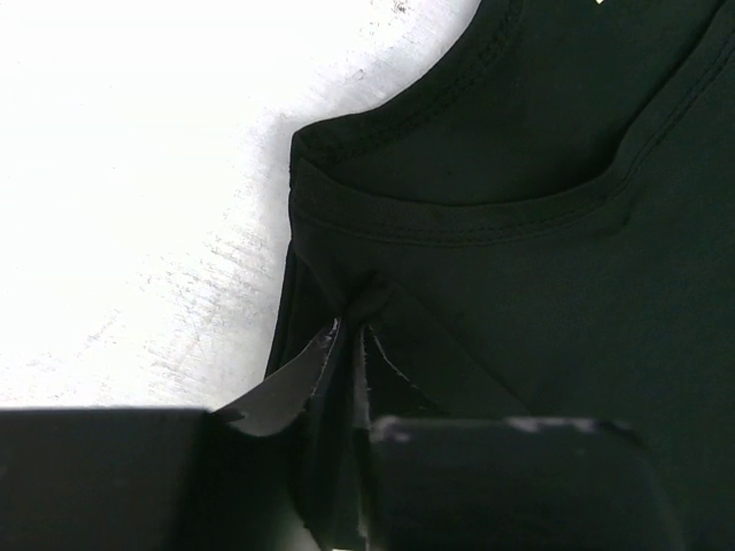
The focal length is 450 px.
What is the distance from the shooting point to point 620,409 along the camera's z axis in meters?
0.18

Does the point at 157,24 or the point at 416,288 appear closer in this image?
the point at 157,24

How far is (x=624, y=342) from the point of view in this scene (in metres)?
0.17

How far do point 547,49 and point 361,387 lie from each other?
0.11 meters

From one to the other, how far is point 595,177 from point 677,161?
0.03 meters

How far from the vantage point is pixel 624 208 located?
14.9cm

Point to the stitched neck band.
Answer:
(459, 218)

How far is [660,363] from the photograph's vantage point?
0.568 ft

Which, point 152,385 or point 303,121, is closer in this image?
point 303,121

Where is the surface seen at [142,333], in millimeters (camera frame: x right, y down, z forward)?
(-74, 18, 149)

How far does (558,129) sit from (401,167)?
5.0 centimetres

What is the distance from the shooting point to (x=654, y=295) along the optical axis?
163 millimetres

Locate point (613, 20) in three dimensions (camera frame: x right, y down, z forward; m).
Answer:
(0.072, -0.076, 0.129)

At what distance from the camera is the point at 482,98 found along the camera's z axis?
0.13 metres

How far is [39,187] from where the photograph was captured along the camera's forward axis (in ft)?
0.43

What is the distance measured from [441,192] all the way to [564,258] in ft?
0.16

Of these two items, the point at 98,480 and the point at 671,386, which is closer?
the point at 98,480

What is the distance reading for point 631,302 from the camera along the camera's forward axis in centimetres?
16.3
